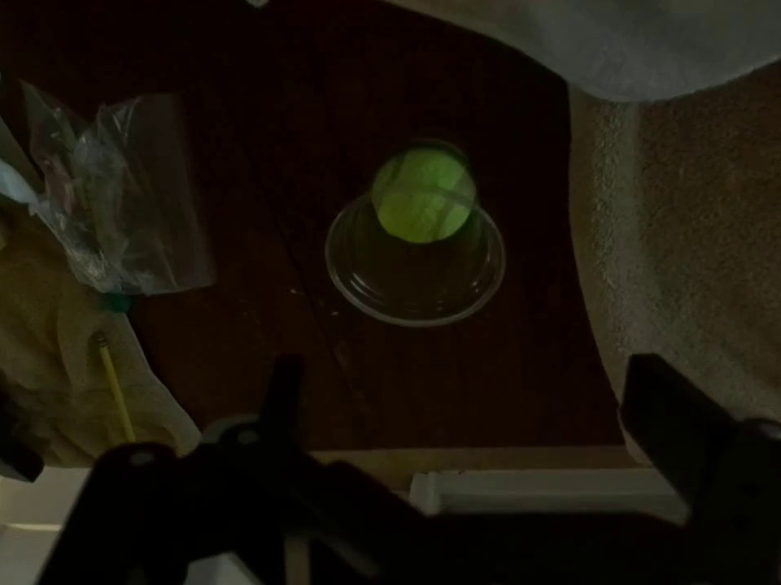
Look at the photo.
1. Is the yellow-green ball at 425,197's width under 0.08 m? Answer in JSON.
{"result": true}
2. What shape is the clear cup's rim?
The rim is round.
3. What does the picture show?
A dim view past a dark gripper of a dark wooden surface with a clear plastic cup, a yellow-green ball, a plastic bag, a pencil and some cloths.
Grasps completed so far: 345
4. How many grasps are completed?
345 grasps
5. Estimate depth: the pencil at 115,390. (Unit: m) Round it. Answer in JSON.
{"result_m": 0.60}
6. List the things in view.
Ball, clear cup, plastic bag, pencil, cloths, gripper
